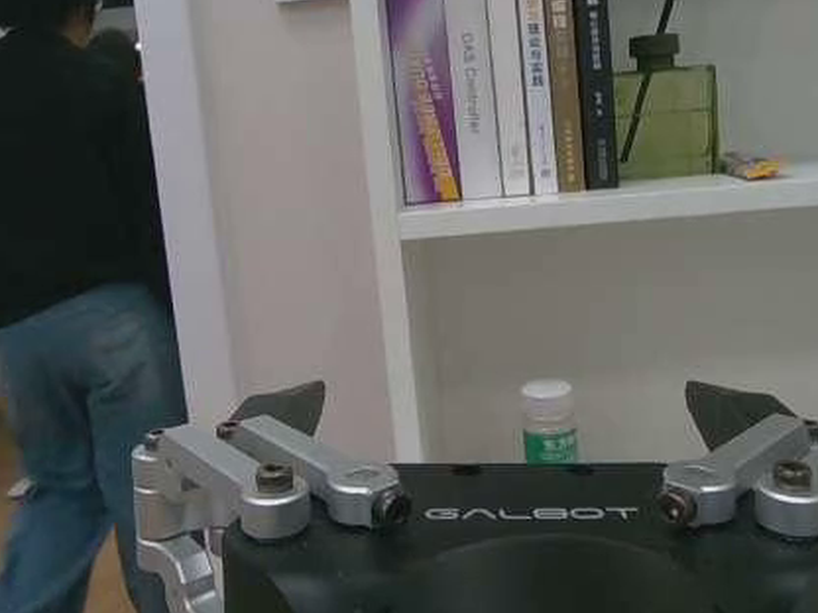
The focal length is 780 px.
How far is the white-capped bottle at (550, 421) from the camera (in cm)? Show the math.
True size ~ 3.8 cm
Edge pixels: (523, 423), (574, 420)
Size in the image = sqrt((574 - 523)**2 + (423 - 420)**2) = 51 px
Distance = focal length * true size / size in the image = 780 * 3.8 / 51 = 58.1 cm
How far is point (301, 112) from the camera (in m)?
0.767
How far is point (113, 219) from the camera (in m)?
1.344
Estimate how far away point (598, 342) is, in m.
0.784
